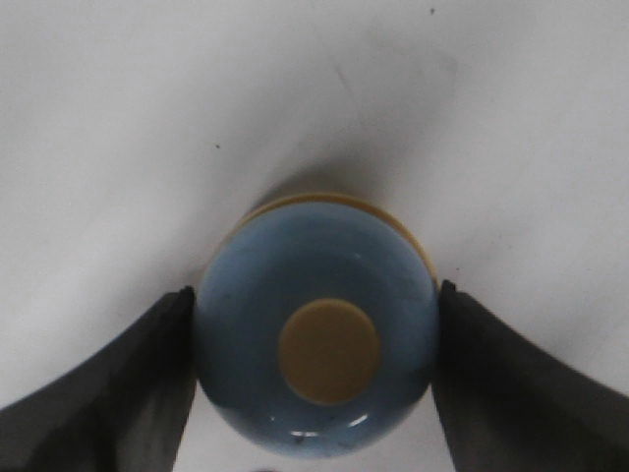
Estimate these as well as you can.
what depth is the point at x=136, y=20 at
Answer in cm. No need to be exact. Reply in plain English.
=> That's 15 centimetres.
Give me the range from the camera to the point at x=128, y=413. Answer in cm. No need to be exact. Reply in plain English.
=> It's roughly 8 centimetres from the lens.
How far does the point at x=406, y=113 lie from the point of view of this shot, in cm? No need to be exact. Reply in plain English.
=> Maybe 15 centimetres.
What is the Euclidean distance between the point at x=570, y=259 and the point at x=128, y=413, in cm? No need to be exact. Reply in plain English.
=> ~13 centimetres
How far is the point at x=266, y=334 to the point at x=587, y=243, in cm? No need to be exact. Reply in plain English.
=> Around 11 centimetres, point to point.
Quick one: depth of the point at x=570, y=259, in cm? No need to be exact. Reply in plain English.
=> Estimated at 15 centimetres.
Work out how much farther the point at x=587, y=243 lies from the camera than the point at x=277, y=255 does. Answer in cm. No need to be exact. Reply in plain English.
=> Roughly 6 centimetres.
Depth to the point at x=266, y=334, please. Answer in cm. No need to be exact. Reply in plain English.
=> 9 centimetres.
